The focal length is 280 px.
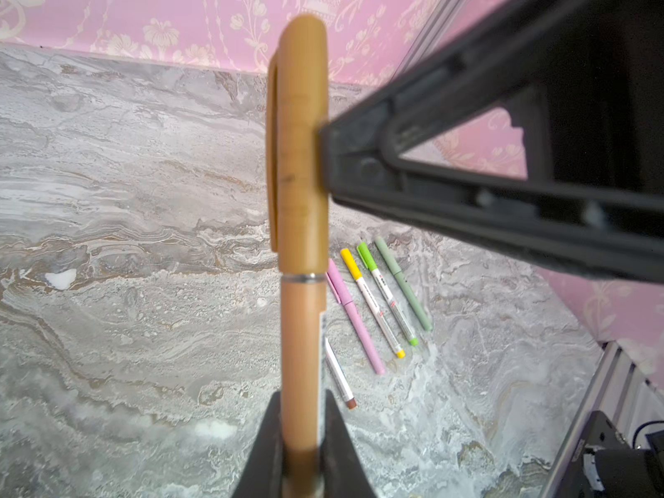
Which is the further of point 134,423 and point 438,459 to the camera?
point 438,459

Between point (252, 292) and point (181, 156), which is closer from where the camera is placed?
point (252, 292)

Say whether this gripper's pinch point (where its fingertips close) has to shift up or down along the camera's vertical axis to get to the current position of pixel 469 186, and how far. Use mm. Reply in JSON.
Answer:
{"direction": "up", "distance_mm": 61}

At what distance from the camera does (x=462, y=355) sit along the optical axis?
1.309ft

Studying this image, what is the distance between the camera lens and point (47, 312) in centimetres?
20.5

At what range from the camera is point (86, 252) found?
0.787 feet

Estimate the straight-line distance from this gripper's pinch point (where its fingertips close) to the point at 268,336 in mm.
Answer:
201

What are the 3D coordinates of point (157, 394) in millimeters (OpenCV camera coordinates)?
(-143, 110, 217)

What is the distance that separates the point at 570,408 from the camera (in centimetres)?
44.6

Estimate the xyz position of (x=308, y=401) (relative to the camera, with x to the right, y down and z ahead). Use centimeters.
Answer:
(-0.6, 3.4, 6.8)

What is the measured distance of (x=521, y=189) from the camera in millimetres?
54

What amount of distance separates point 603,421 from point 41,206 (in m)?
0.747

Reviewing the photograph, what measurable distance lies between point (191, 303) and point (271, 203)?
0.769ft

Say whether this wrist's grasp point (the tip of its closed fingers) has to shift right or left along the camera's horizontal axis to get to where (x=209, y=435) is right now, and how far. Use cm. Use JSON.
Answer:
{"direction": "left", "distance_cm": 9.0}

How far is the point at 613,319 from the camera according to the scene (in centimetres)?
60.4

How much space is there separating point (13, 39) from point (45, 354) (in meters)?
0.410

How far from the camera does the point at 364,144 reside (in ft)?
0.207

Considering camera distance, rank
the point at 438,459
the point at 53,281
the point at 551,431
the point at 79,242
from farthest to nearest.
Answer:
the point at 551,431
the point at 438,459
the point at 79,242
the point at 53,281

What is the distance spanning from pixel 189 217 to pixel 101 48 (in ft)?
1.036

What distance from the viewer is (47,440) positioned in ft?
0.574

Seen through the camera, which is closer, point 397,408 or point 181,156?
point 397,408

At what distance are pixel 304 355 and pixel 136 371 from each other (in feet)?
0.742

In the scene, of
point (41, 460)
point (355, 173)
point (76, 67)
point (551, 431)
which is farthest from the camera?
point (551, 431)

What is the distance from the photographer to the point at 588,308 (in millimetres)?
624

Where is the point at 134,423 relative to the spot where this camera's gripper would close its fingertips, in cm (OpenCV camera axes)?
(-14.1, 7.5, 10.7)

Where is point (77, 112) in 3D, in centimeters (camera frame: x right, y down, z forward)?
(-30.7, -15.4, 30.4)

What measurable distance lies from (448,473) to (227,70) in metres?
0.640
